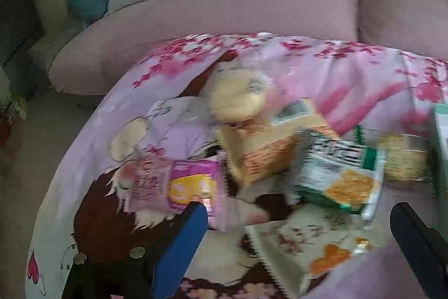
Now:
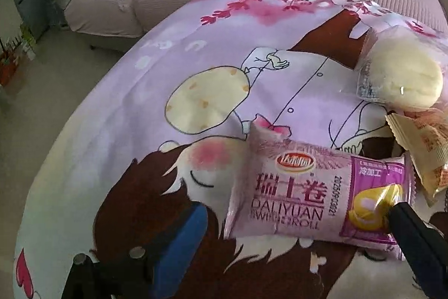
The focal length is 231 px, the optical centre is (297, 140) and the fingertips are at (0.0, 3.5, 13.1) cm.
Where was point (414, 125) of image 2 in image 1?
[232, 131]
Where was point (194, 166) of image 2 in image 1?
[120, 179]
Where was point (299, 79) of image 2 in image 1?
[175, 117]
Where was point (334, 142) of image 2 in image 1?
[187, 154]
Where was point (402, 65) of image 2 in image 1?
[220, 91]
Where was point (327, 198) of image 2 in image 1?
[158, 184]
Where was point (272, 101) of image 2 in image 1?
[157, 135]
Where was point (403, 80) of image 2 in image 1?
[221, 102]
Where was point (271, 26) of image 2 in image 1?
[171, 80]
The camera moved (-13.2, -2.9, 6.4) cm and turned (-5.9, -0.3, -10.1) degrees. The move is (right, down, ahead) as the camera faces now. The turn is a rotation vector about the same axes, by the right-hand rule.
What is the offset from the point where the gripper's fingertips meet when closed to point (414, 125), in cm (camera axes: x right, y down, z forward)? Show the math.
Same point in image 1: (232, 131)
Lens distortion: too large to triangulate
Depth by eye ≈ 13.9 cm
Right of the camera ≈ 7.8 cm
Down from the camera ≈ -1.0 cm
From the fingertips = (right, down, depth) - fingertips = (7.8, -1.0, 13.9) - (0.0, 3.5, 13.1) = (7.8, -4.5, 0.8) cm
Is that point where the fingertips would close? no
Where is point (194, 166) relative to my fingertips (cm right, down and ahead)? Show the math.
Same point in image 1: (120, 179)
Lens distortion: too large to triangulate
Depth by eye ≈ 13.6 cm
Right of the camera ≈ -6.5 cm
Down from the camera ≈ 1.7 cm
From the fingertips = (right, down, depth) - fingertips = (-6.5, 1.7, 13.6) - (0.0, 3.5, 13.1) = (-6.5, -1.8, 0.5) cm
Is that point where the fingertips would close? no
